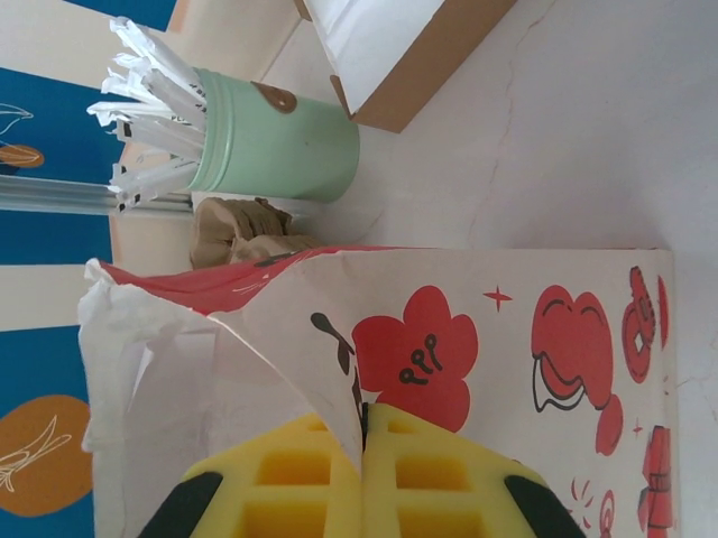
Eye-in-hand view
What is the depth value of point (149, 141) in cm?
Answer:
31.7
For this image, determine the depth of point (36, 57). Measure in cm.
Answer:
52.2
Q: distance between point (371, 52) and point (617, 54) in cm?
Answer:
17.8
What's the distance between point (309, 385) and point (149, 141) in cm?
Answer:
30.2
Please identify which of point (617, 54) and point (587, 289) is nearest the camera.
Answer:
point (587, 289)
